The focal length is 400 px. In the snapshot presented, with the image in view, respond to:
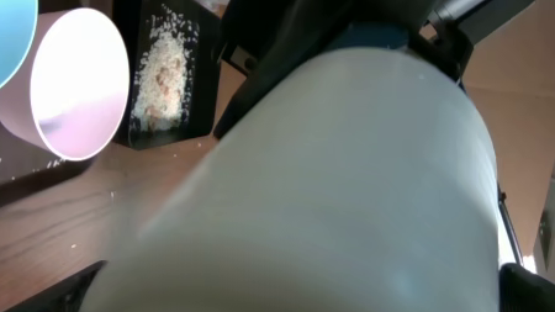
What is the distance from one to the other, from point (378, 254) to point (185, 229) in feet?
0.097

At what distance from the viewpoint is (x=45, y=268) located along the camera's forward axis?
0.390m

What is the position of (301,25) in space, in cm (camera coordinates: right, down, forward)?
(0.8, -4.3, 13.1)

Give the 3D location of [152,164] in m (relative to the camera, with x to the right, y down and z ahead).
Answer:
(-0.174, 0.012, 0.573)

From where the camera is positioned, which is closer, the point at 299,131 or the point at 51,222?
the point at 299,131

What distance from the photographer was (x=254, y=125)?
90mm

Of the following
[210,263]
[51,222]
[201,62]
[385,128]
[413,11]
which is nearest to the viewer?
[210,263]

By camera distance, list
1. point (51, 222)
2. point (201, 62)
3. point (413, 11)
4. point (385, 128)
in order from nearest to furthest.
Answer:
point (385, 128) < point (413, 11) < point (51, 222) < point (201, 62)

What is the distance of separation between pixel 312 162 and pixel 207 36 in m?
0.649

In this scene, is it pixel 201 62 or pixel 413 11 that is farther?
pixel 201 62

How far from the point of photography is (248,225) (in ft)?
0.199

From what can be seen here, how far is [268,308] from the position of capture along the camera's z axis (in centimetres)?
5.5

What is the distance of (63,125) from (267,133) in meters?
0.332

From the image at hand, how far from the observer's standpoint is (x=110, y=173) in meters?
0.471

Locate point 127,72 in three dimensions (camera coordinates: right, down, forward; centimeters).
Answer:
(-13.8, -7.8, 37.7)

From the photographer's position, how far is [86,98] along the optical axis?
1.234 feet

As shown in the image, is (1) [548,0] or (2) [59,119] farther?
(1) [548,0]

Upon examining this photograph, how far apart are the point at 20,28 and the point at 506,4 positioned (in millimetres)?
294

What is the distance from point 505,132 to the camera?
2.870ft

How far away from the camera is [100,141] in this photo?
36.2 cm

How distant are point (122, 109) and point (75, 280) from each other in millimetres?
322

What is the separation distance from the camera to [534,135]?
0.868 m

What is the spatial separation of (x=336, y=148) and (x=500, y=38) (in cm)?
93.4
